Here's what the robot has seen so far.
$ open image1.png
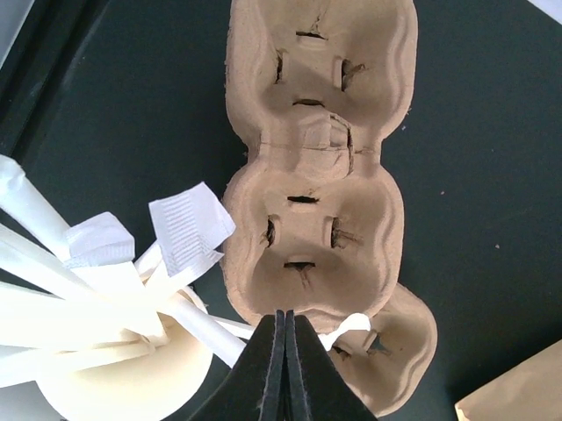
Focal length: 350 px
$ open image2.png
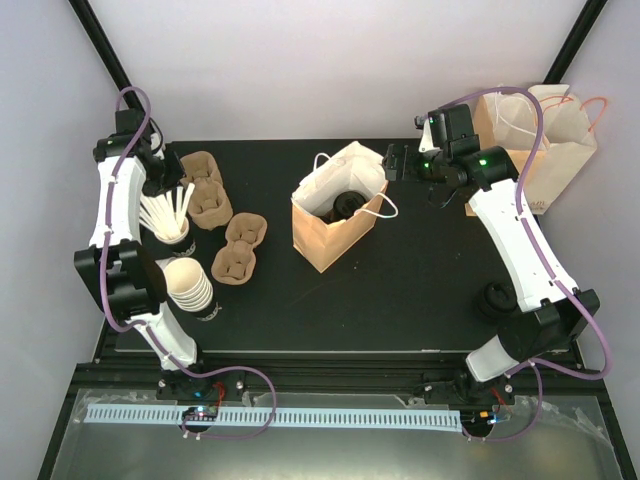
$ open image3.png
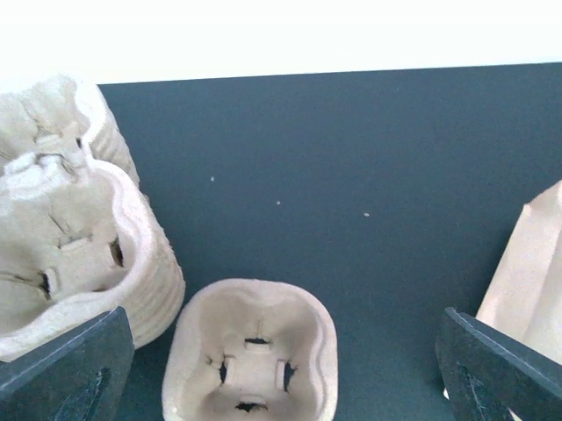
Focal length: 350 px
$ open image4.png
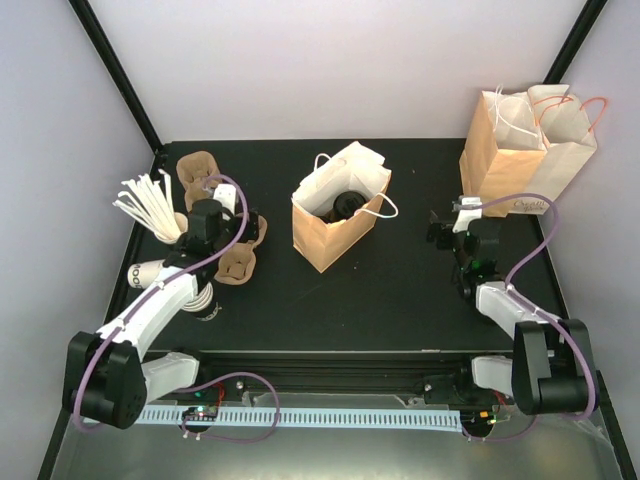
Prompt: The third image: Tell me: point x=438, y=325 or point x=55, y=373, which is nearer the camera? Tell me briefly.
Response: Point x=55, y=373, by the look of it.

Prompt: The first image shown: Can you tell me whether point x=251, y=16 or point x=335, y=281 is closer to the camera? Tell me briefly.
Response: point x=251, y=16

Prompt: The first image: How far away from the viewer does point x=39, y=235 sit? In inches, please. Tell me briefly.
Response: Point x=39, y=235 sits about 3.5 inches away.

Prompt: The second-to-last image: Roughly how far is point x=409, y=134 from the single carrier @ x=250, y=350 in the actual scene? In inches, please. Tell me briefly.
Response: 12.1 inches or so.

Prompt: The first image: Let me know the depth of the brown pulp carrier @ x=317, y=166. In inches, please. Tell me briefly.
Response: About 7.5 inches.

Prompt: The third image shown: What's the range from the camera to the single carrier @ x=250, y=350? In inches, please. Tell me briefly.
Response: About 10.1 inches.

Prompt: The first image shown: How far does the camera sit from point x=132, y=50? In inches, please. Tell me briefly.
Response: 10.9 inches, roughly.

